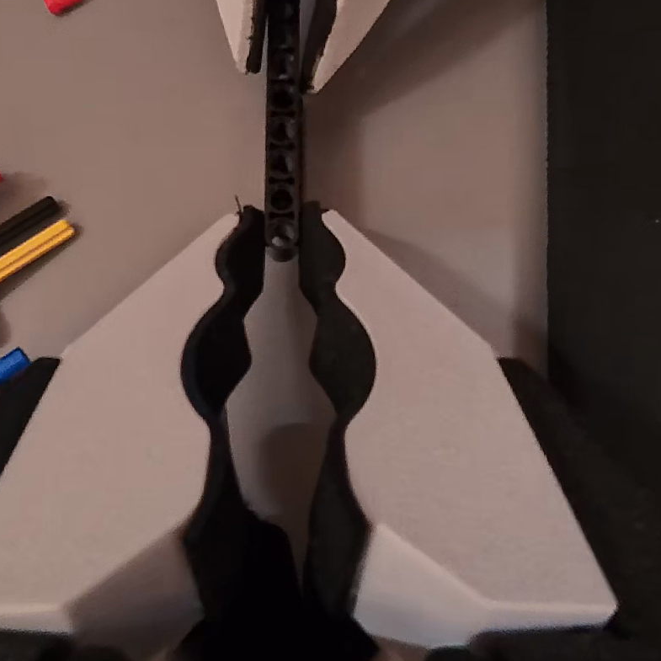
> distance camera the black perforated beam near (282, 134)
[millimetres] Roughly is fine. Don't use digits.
One hundred forty-nine millimetres
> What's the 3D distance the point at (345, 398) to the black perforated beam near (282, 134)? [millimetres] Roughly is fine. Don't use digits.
Sixty-eight millimetres
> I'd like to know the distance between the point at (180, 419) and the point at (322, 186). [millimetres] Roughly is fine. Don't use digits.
Ninety-five millimetres
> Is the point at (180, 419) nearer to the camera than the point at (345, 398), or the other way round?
The point at (180, 419)
